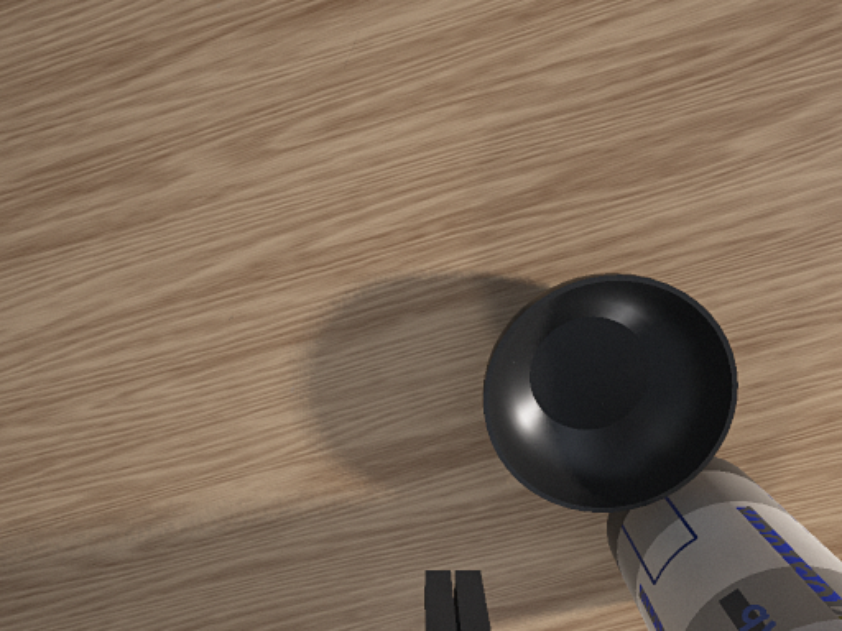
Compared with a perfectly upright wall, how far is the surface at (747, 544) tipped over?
0 deg
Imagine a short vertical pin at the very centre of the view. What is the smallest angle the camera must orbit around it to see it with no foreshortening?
77 deg
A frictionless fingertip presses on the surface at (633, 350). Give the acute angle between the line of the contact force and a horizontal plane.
90 deg
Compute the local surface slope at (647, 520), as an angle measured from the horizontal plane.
90 deg
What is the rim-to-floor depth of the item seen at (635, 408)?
2.8 centimeters
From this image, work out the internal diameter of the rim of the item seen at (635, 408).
8.7 centimeters
